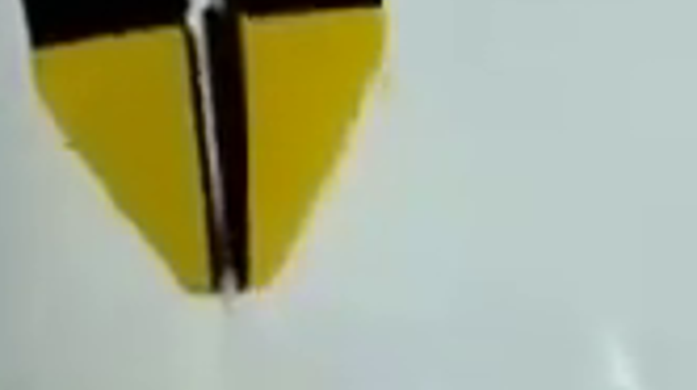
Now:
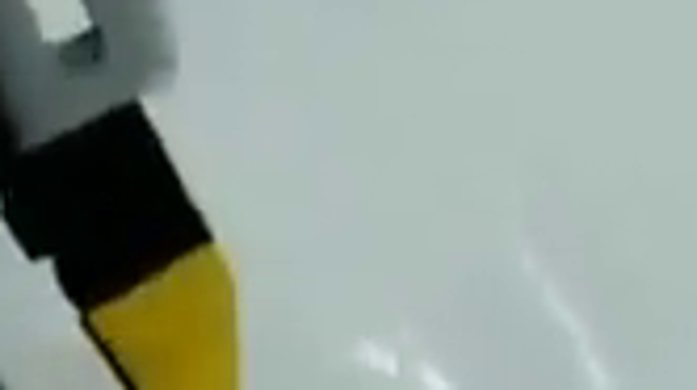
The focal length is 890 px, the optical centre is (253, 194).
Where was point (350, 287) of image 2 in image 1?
[437, 270]
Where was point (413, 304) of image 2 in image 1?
[492, 307]
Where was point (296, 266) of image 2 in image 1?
[391, 232]
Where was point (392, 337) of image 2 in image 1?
[462, 333]
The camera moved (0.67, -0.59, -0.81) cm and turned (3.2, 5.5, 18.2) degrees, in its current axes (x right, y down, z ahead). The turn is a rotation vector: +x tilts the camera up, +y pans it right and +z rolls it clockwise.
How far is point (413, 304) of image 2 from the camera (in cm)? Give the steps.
In image 1: (492, 307)
Lens distortion: too large to triangulate
Estimated depth ≈ 26.9 cm
